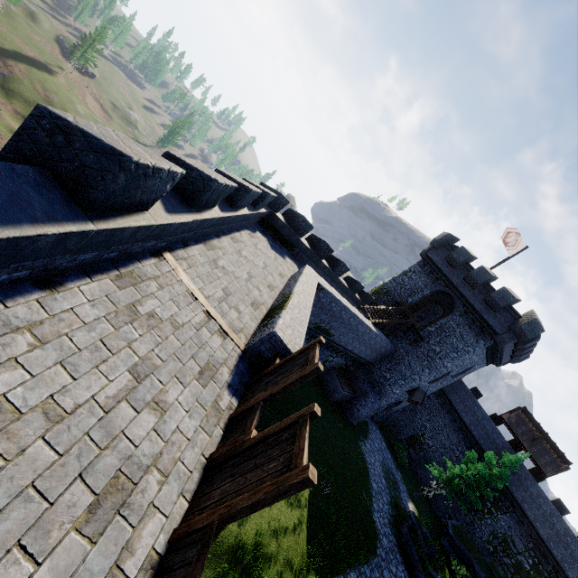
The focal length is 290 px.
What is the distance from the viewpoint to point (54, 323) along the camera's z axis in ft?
12.1

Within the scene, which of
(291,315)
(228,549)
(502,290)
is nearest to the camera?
(291,315)

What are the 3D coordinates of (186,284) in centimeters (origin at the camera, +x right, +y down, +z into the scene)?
(-233, -11, 657)

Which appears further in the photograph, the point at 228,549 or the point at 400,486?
the point at 400,486

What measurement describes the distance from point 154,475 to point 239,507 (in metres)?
1.32

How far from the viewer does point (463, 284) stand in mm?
25797

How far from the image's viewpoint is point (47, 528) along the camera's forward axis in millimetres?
2574

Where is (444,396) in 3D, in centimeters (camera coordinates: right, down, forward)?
(1910, 1312, 3544)

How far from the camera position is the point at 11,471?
2594mm

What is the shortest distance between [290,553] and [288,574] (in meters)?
0.70

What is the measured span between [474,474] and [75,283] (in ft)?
112

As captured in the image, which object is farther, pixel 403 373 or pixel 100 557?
pixel 403 373

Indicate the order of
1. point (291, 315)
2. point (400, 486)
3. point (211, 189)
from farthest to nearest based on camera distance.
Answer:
point (400, 486), point (291, 315), point (211, 189)

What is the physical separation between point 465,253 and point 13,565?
100 feet

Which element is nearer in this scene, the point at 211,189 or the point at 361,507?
the point at 211,189

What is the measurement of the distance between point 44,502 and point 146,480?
1.05m

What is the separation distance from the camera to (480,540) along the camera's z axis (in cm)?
2953

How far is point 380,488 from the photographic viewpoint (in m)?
22.8

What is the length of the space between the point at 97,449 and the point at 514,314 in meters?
28.1

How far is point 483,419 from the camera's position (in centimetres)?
3256

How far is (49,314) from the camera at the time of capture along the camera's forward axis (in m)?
3.70

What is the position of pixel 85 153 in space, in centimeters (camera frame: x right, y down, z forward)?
(-247, -165, 351)

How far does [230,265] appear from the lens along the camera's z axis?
9.28 meters
